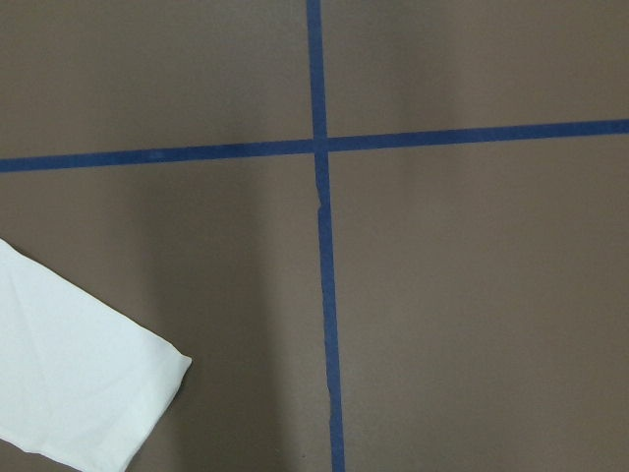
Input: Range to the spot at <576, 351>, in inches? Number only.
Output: 13.1
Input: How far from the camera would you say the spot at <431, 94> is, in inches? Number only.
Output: 12.7
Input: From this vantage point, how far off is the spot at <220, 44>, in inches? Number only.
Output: 12.8
